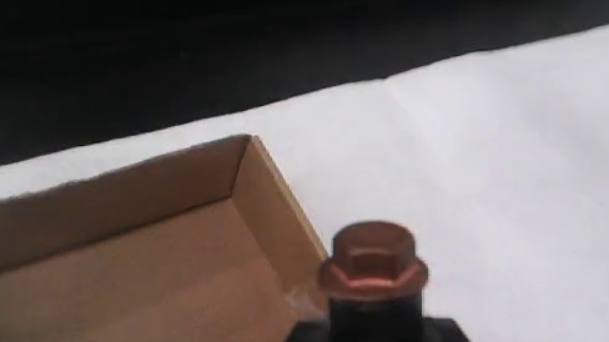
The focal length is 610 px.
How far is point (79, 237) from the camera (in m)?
0.257
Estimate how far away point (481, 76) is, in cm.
40.0
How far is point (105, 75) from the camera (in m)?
0.314
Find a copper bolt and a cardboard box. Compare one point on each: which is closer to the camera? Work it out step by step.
Copper bolt: pixel (375, 265), depth ≈ 10.0 cm
Cardboard box: pixel (136, 292), depth ≈ 25.8 cm
Comparison: 10.0 < 25.8
Answer: copper bolt
